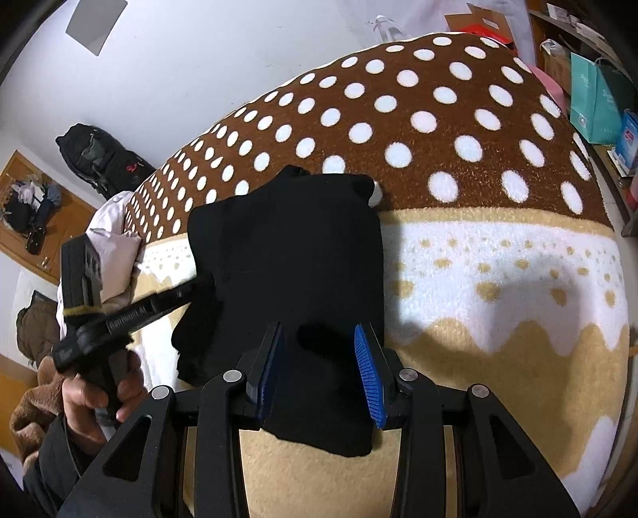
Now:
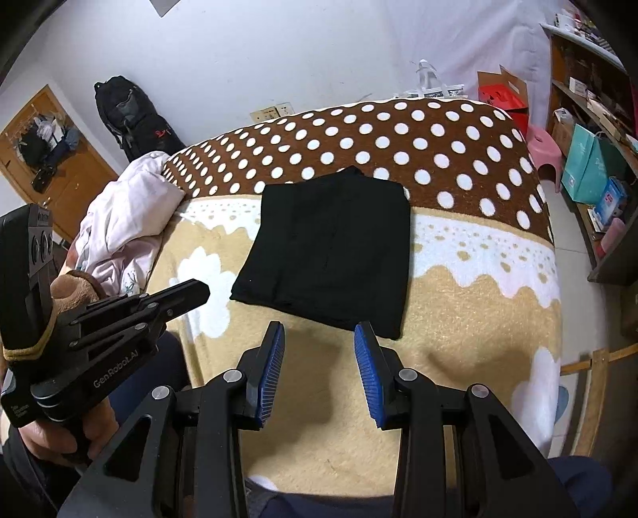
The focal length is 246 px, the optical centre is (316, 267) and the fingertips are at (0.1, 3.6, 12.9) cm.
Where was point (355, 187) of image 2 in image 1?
[291, 199]
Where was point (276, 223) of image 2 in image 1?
[205, 261]
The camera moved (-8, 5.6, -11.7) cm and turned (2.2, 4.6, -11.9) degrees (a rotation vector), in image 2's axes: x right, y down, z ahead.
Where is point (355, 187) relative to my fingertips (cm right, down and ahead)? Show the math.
Match in image 1: (291, 199)
Lens distortion: small
Without the rotation = (291, 199) rotated by (-2.2, -4.6, 11.9) degrees = (285, 203)
Parallax in x = 285 - 355 = -70 px
Pixels from centre = 285 - 316 = -31 px
Depth = (focal length * move right - pixels from centre * move ahead) / parallax = (246 * (-8) - (-31) * (-11.7)) / (-70) = (-1968 - 362.7) / (-70) = -2330.7 / (-70) = 33.3 cm
Right of the camera ~ 5.5 cm
Down from the camera ~ -11.3 cm
From the fingertips = (right, down, depth) - fingertips = (5.5, -11.3, 33.3) - (0.1, 3.6, 12.9) = (5.4, -14.9, 20.4) cm
If I closed now, would that point be between the fingertips? no
